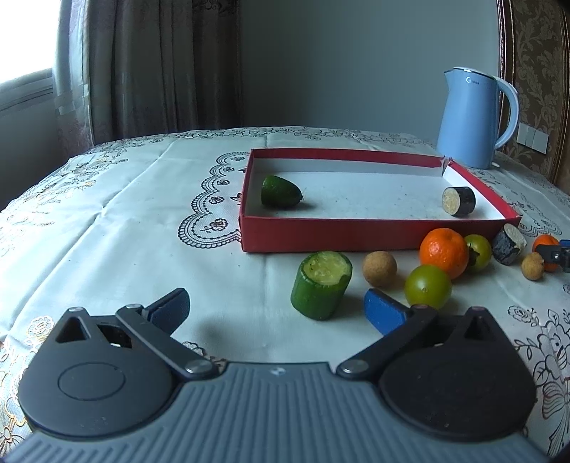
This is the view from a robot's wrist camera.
Question: Under 3 in from the camera, the green tomato at (428, 286)?
Answer: No

Question: Under 6 in from the camera, the point at (317, 198)?
Answer: No

Question: Under 11 in from the camera, the tangerine at (444, 252)?
Answer: Yes

Question: Under 10 in from the camera, the red tray at (356, 235)?
Answer: Yes

Question: Under 4 in from the camera, the green avocado at (280, 191)?
Answer: No

Question: Under 20 in from the camera, the longan at (379, 269)?
Answer: Yes

Question: Say whether the point at (281, 49) sits closer to the lens than the dark eggplant slice at (459, 201) does.
Answer: No

Question: Is the point at (257, 367) less than 1 in away from where the picture was taken?
Answer: No

